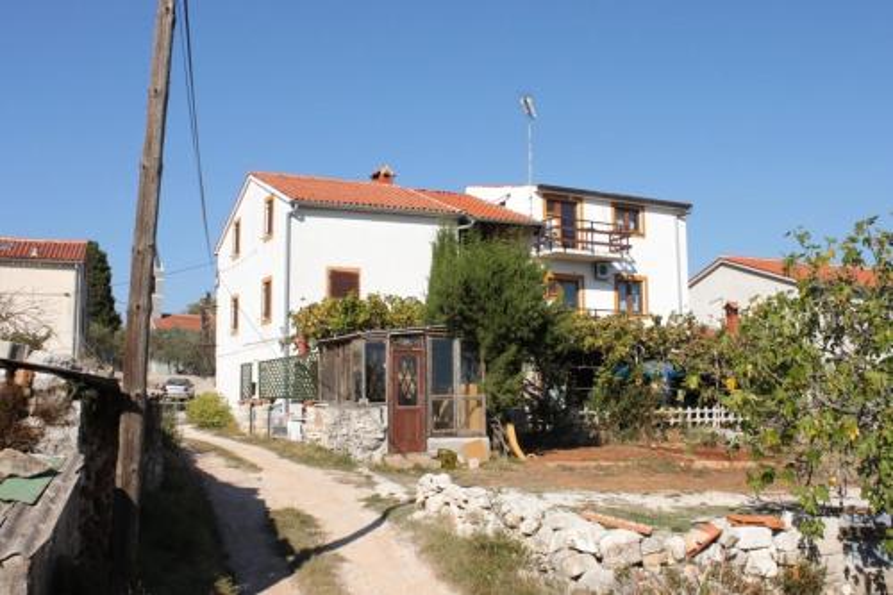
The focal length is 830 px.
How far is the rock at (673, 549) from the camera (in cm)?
940.6
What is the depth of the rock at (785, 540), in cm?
950.8
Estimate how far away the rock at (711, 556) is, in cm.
935.2
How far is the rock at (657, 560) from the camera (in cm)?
936.7
